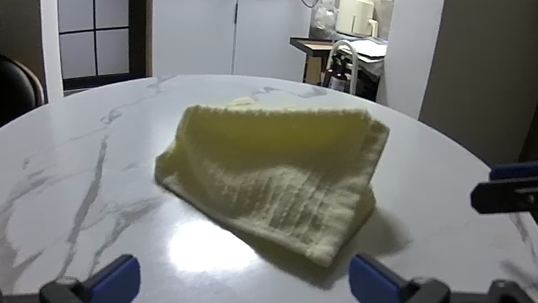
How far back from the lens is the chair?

61.7cm

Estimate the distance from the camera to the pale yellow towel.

24.8cm

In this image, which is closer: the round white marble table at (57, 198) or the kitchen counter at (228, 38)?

the round white marble table

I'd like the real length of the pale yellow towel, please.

16.9cm

